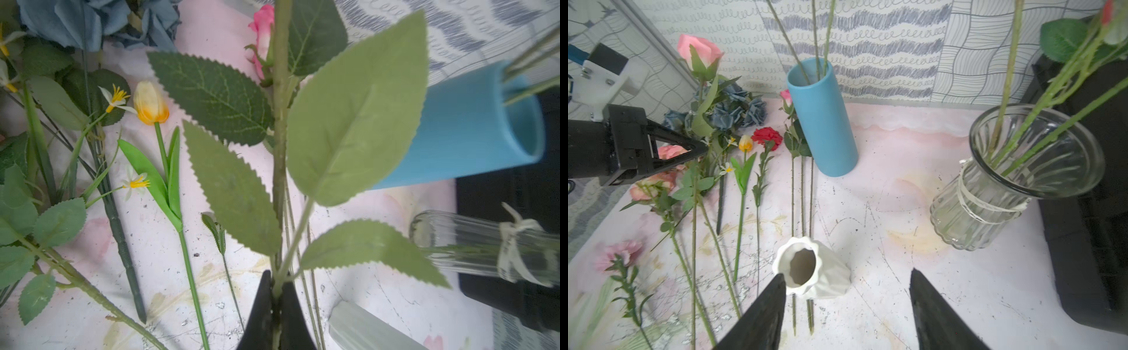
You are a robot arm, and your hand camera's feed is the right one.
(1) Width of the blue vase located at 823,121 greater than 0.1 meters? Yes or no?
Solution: no
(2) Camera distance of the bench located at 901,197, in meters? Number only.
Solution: 0.396
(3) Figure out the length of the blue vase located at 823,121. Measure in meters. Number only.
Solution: 0.214
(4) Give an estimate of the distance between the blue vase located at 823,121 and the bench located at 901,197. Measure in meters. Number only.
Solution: 0.211
